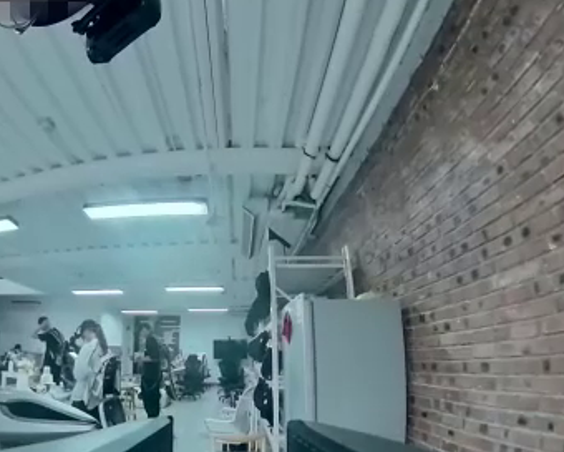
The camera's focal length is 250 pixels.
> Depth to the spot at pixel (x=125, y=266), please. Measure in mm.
3682 mm
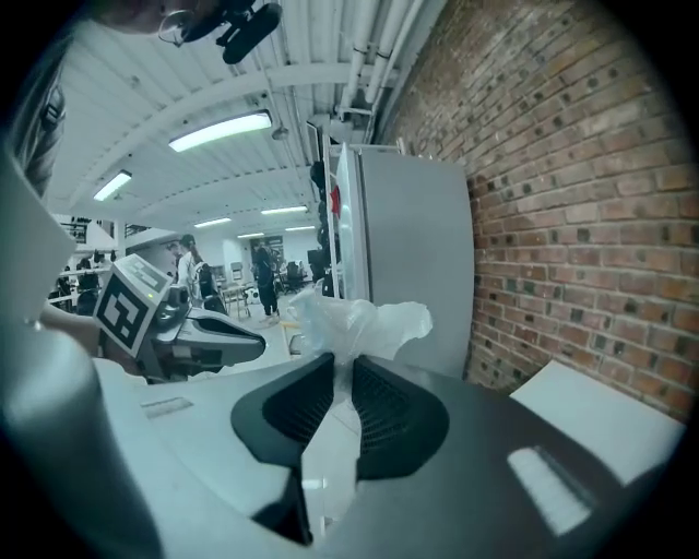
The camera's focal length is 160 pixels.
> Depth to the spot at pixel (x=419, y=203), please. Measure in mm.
563 mm
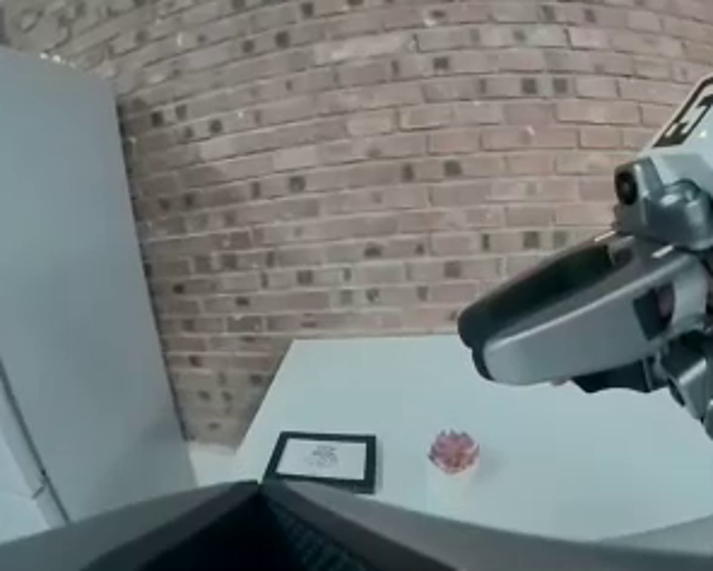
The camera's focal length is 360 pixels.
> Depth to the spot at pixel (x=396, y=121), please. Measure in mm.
810 mm
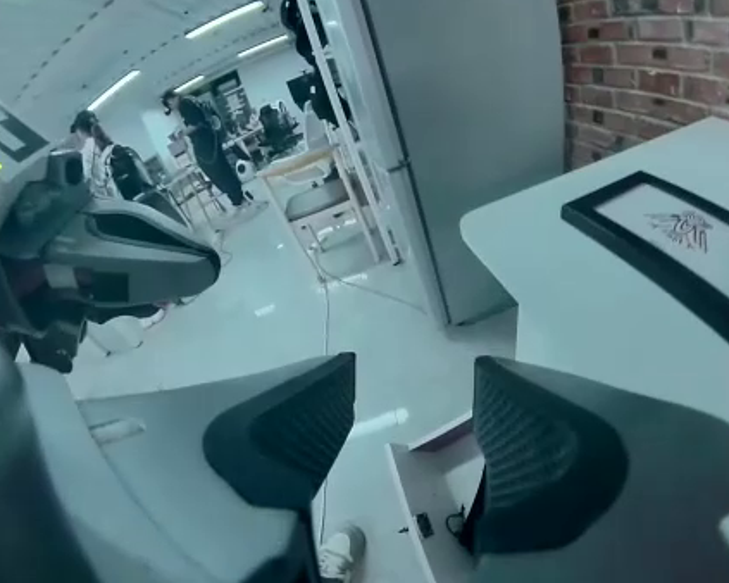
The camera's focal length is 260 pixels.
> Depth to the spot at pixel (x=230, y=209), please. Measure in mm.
3133 mm
